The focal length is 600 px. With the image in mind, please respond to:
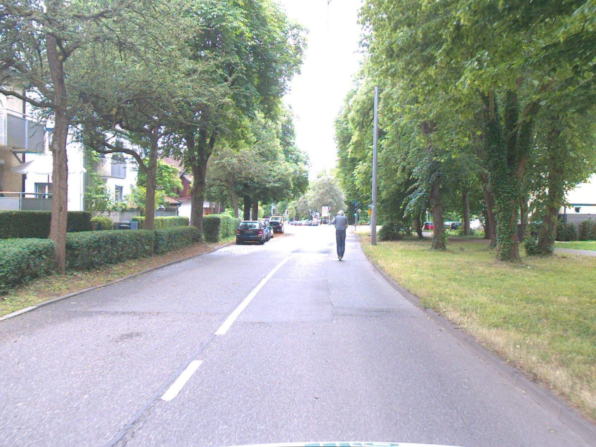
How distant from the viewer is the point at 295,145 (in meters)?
69.6

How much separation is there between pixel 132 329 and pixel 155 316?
48.5 inches

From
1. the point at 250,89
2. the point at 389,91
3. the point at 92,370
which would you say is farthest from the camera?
the point at 389,91

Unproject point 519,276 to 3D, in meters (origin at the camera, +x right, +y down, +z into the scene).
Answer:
(6.02, 1.38, 16.14)

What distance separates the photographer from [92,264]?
51.7 ft

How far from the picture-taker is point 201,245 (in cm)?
2998

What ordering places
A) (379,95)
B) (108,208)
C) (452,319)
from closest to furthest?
(452,319) → (108,208) → (379,95)

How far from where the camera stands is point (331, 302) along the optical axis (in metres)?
11.6

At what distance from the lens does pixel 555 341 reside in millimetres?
6972

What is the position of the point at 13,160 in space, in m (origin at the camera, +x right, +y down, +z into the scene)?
(-11.96, -2.53, 25.83)

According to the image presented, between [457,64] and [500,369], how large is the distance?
4.45m

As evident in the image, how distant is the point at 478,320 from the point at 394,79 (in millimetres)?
4757

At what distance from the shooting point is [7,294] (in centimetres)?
1098

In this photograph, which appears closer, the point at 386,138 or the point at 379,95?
the point at 379,95

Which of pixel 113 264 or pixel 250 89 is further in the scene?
pixel 250 89

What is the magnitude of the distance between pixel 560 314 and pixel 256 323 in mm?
4867

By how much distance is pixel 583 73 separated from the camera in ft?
23.1

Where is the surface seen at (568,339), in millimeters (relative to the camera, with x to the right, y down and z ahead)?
(3217, 1314, 7040)

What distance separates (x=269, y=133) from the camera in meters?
60.9

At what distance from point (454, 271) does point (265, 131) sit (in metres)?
42.7

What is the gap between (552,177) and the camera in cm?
2503

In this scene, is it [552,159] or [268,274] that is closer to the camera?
[268,274]

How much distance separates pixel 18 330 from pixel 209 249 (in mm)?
21573
